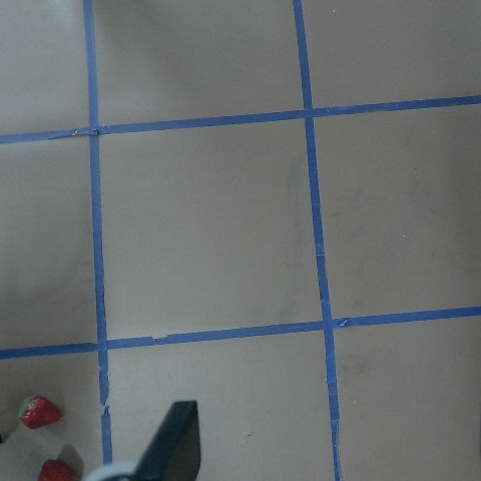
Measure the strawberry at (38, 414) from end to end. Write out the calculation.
True span ~ 3.5 cm
Opposite edges: (24, 400), (48, 424)
Span in the image = sqrt((48 - 24)**2 + (424 - 400)**2) = 34 px
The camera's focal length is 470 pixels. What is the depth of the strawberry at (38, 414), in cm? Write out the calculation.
Distance from the camera = focal length * true span / span in the image = 470 * 3.5 / 34 = 48.4 cm
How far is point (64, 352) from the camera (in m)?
0.498
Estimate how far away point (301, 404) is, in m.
0.499
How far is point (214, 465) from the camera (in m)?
0.493
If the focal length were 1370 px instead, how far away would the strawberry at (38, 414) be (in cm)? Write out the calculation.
Distance from the camera = focal length * true span / span in the image = 1370 * 3.5 / 34 = 141.0 cm
